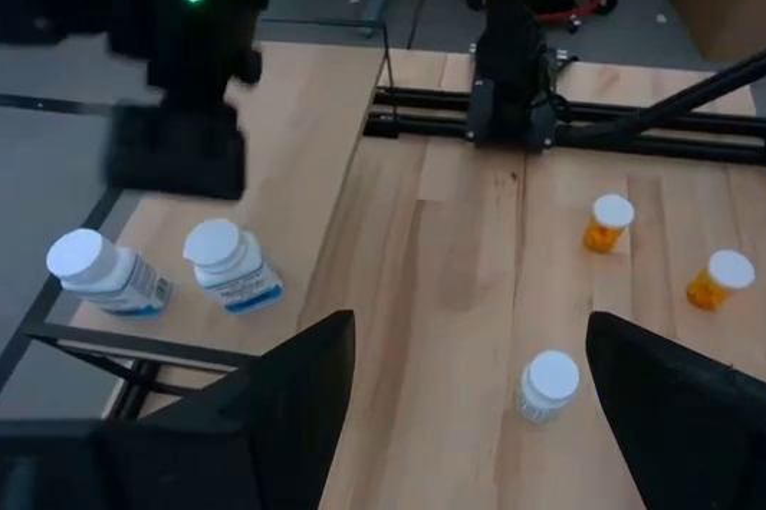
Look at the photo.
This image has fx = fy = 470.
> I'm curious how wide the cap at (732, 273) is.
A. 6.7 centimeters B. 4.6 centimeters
B
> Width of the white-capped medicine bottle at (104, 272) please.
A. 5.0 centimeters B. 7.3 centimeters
A
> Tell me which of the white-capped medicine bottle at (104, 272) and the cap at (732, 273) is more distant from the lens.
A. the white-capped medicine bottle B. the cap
B
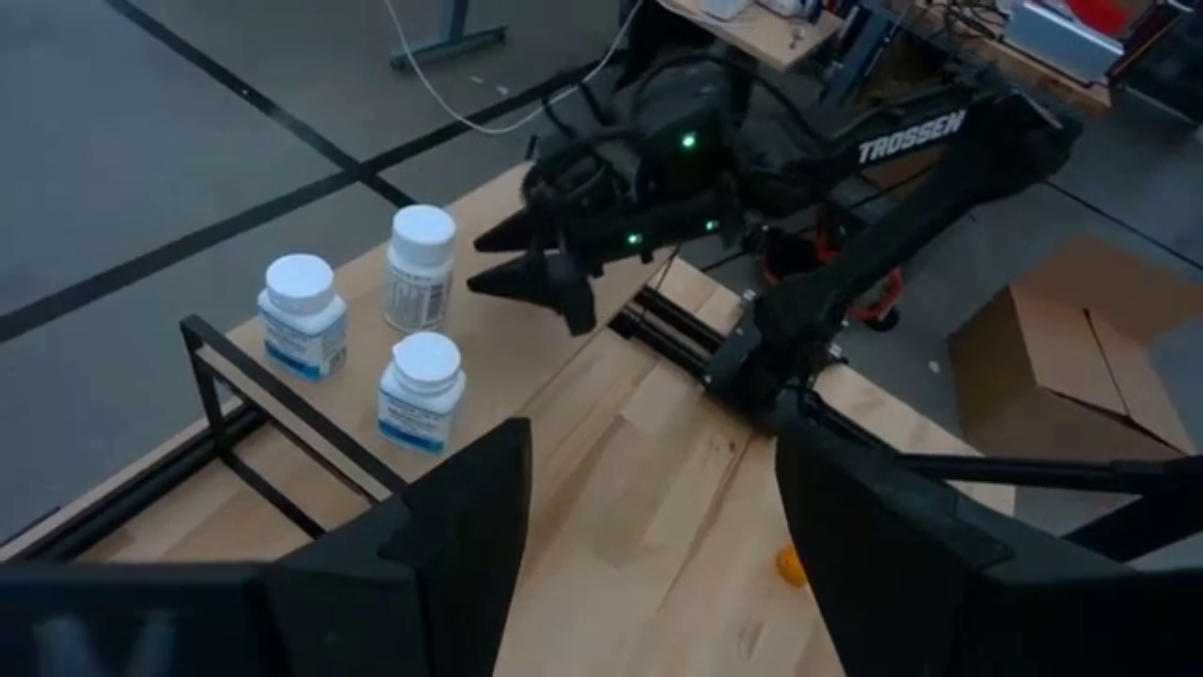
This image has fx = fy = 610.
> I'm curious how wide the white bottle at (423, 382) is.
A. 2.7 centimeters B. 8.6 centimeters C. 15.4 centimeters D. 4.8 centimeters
D
